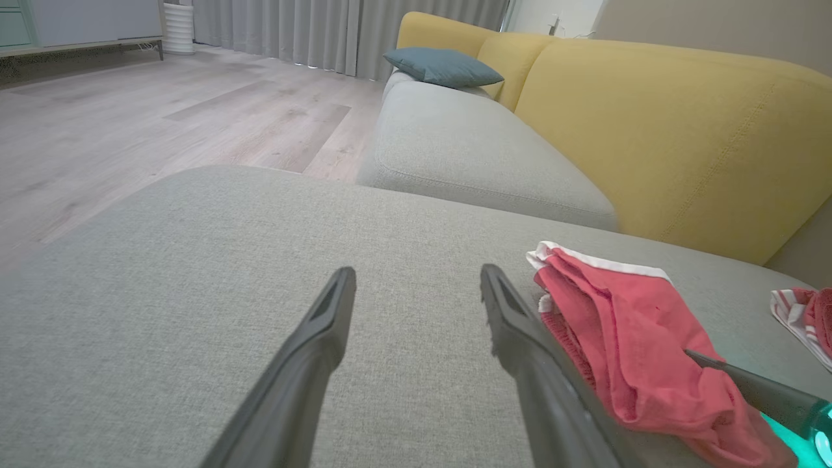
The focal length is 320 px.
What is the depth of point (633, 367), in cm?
17.9
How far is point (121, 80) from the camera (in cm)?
171.7
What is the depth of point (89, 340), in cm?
18.5
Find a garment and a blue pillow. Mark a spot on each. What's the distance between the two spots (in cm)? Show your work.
Garment: pixel (624, 325), depth ~ 19.1 cm
Blue pillow: pixel (442, 65), depth ~ 154.0 cm
Gap across the image ~ 93.9 cm
Depth gap = 154.0 - 19.1 = 134.9 cm
Straight-line distance = sqrt(gap across the image**2 + depth gap**2) = sqrt(93.9**2 + 134.9**2) = 164.4 cm
